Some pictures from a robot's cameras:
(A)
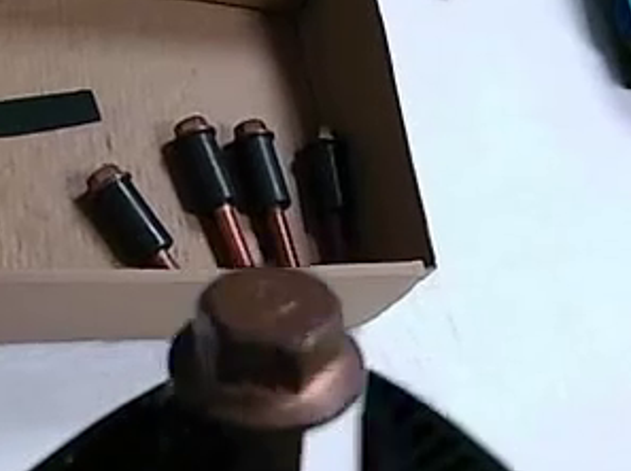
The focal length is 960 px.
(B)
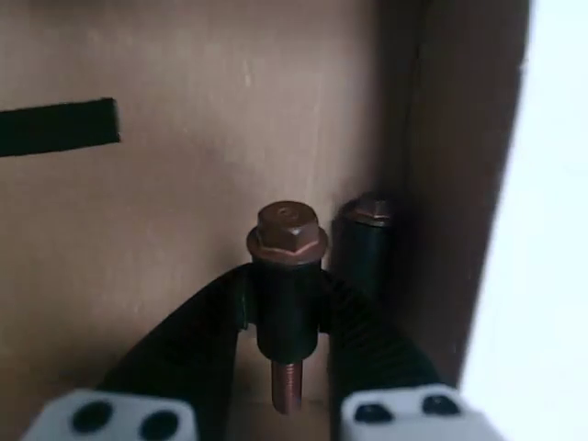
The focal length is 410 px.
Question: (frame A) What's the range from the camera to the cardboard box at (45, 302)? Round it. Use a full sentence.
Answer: The cardboard box at (45, 302) is at a depth of 35 centimeters.

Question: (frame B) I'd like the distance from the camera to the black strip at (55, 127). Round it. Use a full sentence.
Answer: The camera is separated from the black strip at (55, 127) by 17 centimeters.

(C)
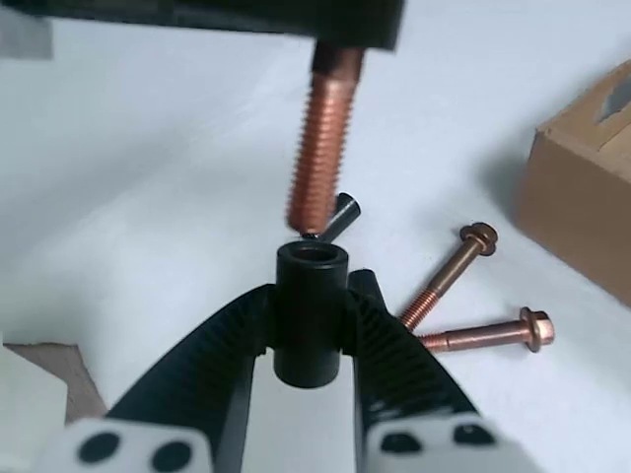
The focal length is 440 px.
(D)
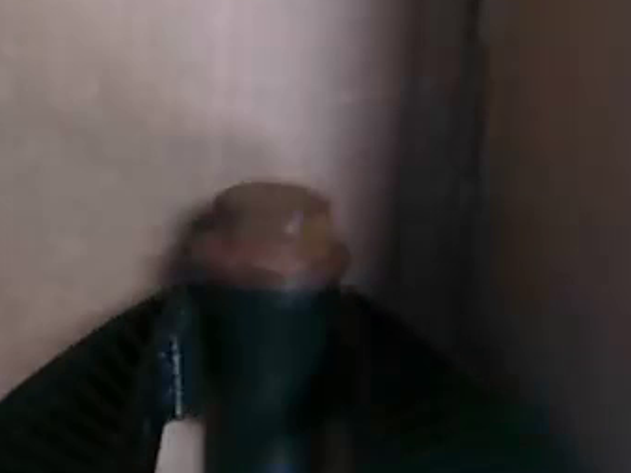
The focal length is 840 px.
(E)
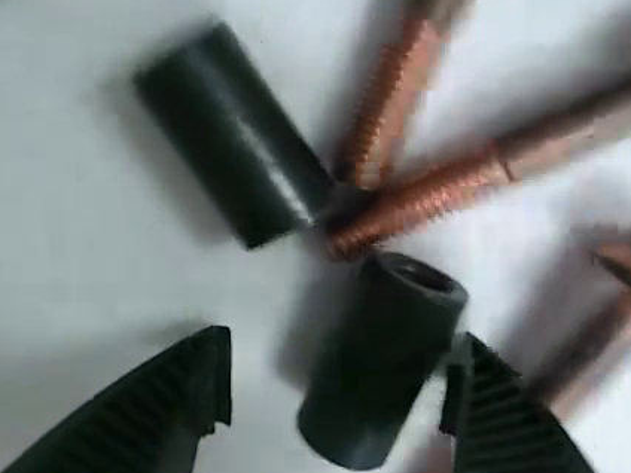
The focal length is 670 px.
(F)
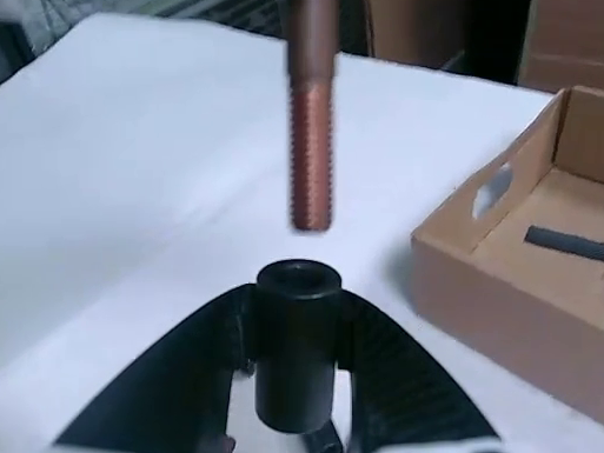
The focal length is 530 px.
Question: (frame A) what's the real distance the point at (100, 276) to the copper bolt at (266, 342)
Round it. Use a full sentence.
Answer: Measured point to point, the point at (100, 276) and the copper bolt at (266, 342) are 24 centimeters apart.

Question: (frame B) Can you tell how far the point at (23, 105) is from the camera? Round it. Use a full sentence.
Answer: The camera is separated from the point at (23, 105) by 17 centimeters.

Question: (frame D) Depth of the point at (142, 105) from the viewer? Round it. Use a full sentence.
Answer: The point at (142, 105) sits 13 centimeters from the camera.

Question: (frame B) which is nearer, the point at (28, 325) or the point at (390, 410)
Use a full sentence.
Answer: In the depth comparison of the point at (28, 325) and the point at (390, 410), the closer one is the point at (390, 410).

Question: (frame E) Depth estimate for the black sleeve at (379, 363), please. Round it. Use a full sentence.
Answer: The distance between the camera and the black sleeve at (379, 363) comes out to 11 centimeters.

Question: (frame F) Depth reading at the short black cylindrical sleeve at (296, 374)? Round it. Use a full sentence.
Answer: The camera is separated from the short black cylindrical sleeve at (296, 374) by 13 centimeters.

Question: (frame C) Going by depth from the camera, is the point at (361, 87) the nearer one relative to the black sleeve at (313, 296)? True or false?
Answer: False

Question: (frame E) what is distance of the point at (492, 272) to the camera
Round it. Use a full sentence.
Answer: The depth of the point at (492, 272) is 12 centimeters.

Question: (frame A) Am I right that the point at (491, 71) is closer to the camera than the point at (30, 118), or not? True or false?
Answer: False

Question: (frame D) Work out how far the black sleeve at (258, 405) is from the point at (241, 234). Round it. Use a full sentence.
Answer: distance from the black sleeve at (258, 405) to the point at (241, 234) is roughly 3 centimeters

